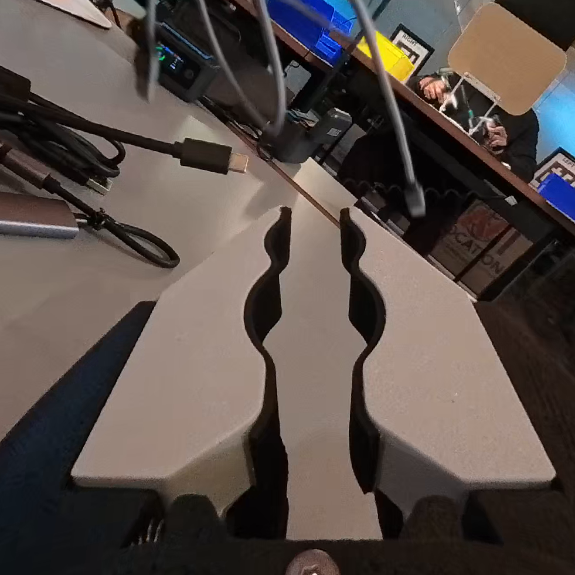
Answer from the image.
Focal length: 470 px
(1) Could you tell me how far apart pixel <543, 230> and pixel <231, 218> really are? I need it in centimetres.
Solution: approx 151.7 centimetres
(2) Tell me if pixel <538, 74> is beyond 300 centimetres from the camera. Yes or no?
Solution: No
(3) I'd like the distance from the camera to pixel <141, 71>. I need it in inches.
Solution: 19.1 inches or so.
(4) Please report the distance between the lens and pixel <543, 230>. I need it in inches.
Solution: Looks like 61.1 inches.
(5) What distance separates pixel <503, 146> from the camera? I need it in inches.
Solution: 79.2 inches, roughly.
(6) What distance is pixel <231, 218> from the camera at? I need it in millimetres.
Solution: I'd estimate 363 millimetres.
